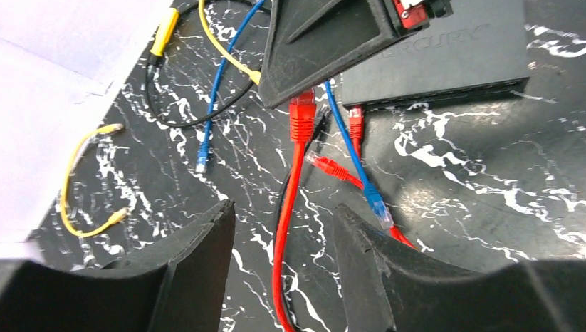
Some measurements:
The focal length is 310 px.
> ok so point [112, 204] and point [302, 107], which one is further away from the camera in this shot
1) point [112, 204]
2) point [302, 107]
1) point [112, 204]
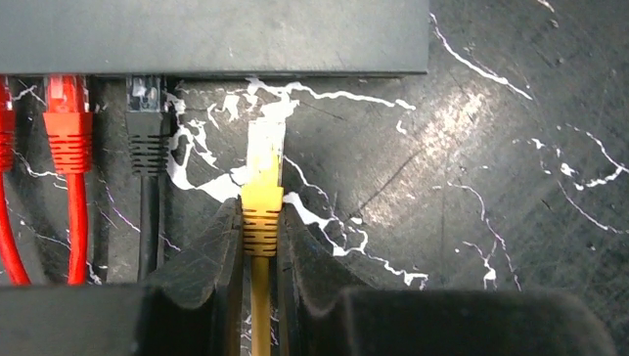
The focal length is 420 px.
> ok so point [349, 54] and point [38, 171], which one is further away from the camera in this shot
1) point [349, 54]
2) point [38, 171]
2) point [38, 171]
